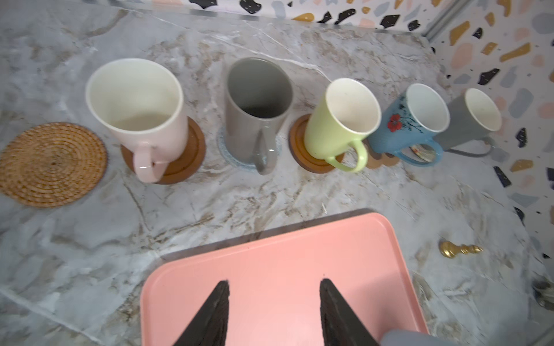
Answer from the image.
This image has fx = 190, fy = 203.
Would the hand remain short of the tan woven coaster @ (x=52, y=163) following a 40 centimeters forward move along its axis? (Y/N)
N
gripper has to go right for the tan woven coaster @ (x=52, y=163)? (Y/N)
N
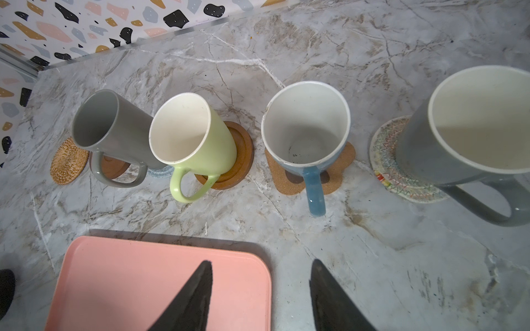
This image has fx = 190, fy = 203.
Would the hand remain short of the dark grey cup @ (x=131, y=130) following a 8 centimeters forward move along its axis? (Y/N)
Y
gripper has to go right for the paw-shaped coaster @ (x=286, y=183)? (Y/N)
Y
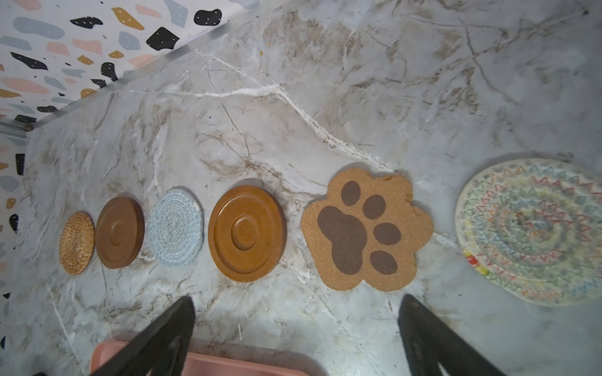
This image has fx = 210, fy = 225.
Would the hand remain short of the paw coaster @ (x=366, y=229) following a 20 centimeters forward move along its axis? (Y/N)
N
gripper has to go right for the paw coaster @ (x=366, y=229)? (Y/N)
Y
